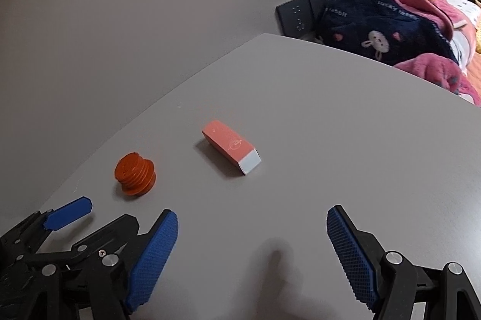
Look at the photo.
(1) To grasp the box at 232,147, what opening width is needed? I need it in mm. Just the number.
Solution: 23
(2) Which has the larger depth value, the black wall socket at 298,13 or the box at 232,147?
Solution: black wall socket
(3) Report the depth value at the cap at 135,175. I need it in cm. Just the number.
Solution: 21.1
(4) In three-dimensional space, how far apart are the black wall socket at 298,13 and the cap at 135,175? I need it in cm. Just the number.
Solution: 42.4
